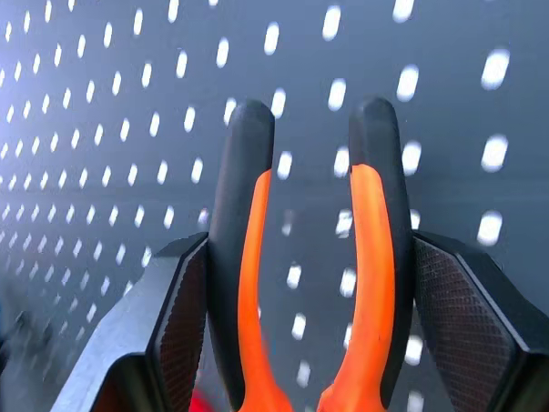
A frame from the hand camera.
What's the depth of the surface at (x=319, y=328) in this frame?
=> 14.5 centimetres
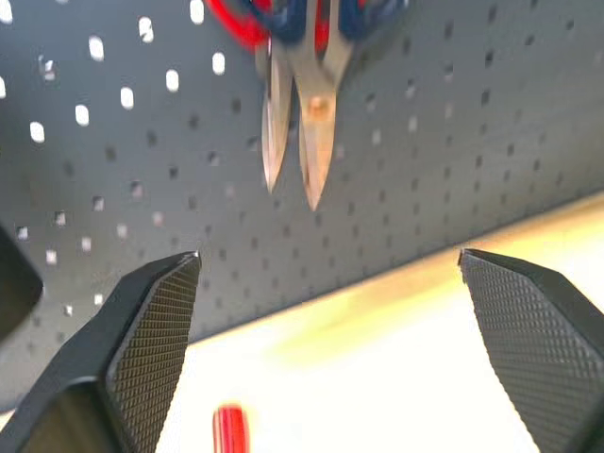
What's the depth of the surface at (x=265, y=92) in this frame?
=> 17.1 centimetres
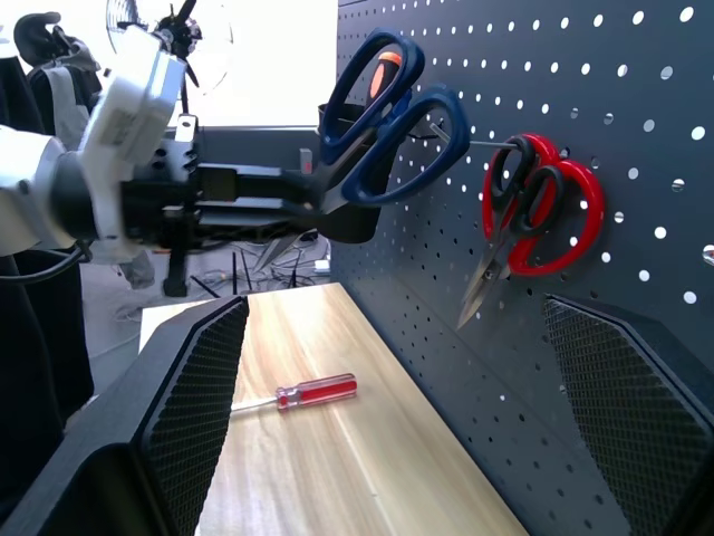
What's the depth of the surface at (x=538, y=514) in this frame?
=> 32.3 centimetres
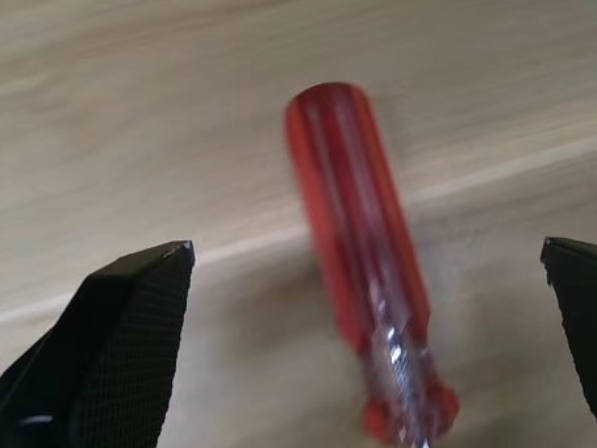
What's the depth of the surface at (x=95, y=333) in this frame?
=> 6.7 centimetres
